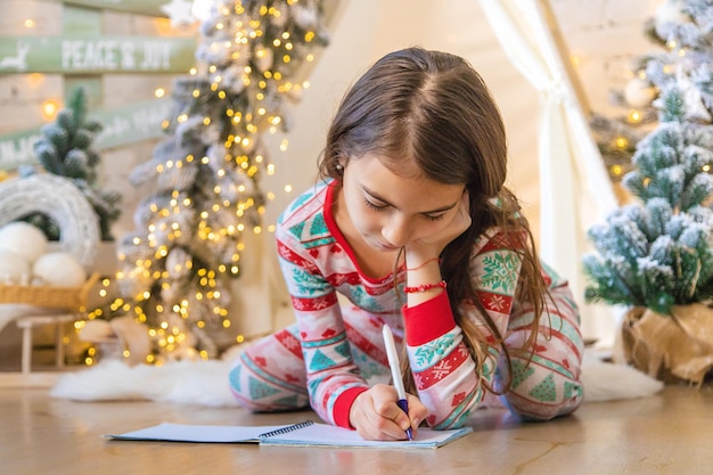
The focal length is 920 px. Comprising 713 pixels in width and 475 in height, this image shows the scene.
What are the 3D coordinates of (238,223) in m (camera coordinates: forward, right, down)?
(2.47, -0.32, -0.04)

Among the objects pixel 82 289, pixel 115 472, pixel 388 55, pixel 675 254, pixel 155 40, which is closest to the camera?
pixel 115 472

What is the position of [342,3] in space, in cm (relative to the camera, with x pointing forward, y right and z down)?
(278, -4, -70)

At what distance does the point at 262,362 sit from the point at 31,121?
1636mm

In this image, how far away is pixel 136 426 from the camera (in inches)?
52.4

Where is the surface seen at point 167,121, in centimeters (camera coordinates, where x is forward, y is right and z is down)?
(245, -50, -31)

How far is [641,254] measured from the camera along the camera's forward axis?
1903mm

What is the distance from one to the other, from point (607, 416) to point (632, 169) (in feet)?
4.94

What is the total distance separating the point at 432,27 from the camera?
116 inches

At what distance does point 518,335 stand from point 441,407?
23 centimetres

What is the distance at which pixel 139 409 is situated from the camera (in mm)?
1561

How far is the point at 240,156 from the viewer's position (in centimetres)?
247

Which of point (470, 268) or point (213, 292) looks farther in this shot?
point (213, 292)

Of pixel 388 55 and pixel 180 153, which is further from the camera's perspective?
pixel 180 153

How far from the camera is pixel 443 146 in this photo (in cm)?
100

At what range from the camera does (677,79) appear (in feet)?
7.00

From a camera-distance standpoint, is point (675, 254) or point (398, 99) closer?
point (398, 99)

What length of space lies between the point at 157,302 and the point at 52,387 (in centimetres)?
56

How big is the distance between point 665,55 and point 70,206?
1.55 metres

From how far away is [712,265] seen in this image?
72.9 inches

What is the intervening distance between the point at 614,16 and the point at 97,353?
2.03 metres

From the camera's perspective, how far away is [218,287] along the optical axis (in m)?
2.49

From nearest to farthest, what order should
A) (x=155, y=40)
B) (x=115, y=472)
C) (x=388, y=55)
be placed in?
(x=115, y=472) → (x=388, y=55) → (x=155, y=40)
